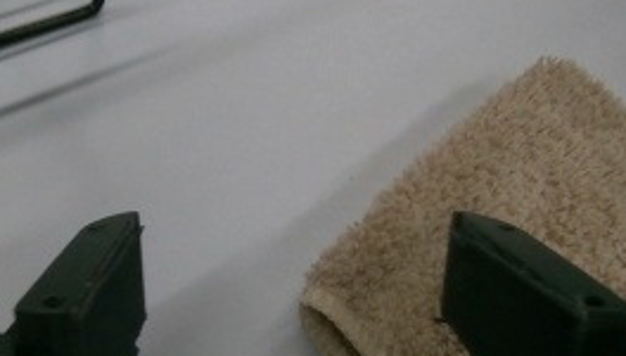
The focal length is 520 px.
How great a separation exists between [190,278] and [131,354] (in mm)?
43

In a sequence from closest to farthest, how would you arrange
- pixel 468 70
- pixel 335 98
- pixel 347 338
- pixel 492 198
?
pixel 347 338 < pixel 492 198 < pixel 335 98 < pixel 468 70

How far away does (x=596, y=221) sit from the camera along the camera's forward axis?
148mm

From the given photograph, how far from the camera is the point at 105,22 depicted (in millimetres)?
173

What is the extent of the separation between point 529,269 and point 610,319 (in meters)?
0.013

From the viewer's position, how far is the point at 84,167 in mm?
140

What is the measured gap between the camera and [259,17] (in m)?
0.191

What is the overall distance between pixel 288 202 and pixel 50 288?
87mm

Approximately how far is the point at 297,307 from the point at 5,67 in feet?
0.382

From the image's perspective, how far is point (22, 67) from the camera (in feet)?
0.505

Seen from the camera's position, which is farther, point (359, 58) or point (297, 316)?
point (359, 58)

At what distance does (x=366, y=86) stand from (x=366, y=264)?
86 mm

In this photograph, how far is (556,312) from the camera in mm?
75

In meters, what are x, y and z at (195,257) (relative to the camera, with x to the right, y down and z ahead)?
(-0.031, 0.021, 0.133)

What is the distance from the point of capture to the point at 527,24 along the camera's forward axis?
0.225m

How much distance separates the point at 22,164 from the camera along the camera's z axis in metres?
0.135

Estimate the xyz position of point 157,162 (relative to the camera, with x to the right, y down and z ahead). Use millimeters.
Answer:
(-45, -5, 147)

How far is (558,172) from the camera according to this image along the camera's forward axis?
158 millimetres

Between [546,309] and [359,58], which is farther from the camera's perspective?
[359,58]

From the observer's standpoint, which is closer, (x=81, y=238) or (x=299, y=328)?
(x=81, y=238)

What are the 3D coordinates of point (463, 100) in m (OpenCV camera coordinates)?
(0.051, -0.026, 0.191)

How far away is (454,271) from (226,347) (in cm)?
5.7

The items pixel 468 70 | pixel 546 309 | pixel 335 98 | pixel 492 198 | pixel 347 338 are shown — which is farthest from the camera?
pixel 468 70
